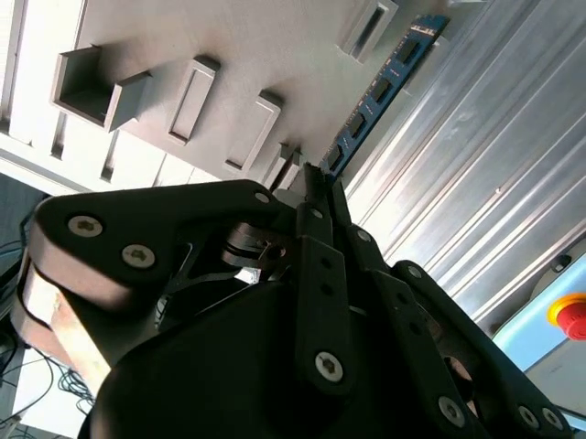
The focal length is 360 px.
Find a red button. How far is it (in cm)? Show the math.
Position in the image: (572, 315)
Opposite edges: (571, 305), (571, 338)
Size in the image = 338 − 305 = 33 px
Physical size ≈ 2.6 cm
Distance = focal length × physical size / size in the image = 360 × 2.6 / 33 = 28.4 cm
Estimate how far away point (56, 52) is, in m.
0.243
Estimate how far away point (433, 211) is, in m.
0.293
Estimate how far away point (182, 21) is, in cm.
22.5
